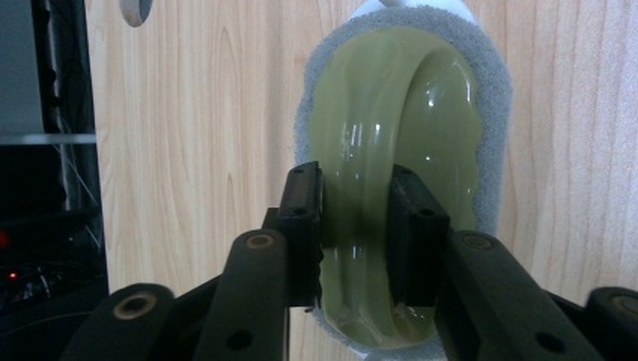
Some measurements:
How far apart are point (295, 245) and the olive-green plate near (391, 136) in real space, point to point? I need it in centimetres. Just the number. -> 4.2
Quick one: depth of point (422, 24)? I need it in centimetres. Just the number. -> 10.9
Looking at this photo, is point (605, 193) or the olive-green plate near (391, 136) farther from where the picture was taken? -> point (605, 193)
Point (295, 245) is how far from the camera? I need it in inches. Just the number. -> 3.0
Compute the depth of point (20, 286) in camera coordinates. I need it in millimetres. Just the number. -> 1312
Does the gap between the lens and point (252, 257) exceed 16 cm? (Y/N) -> N
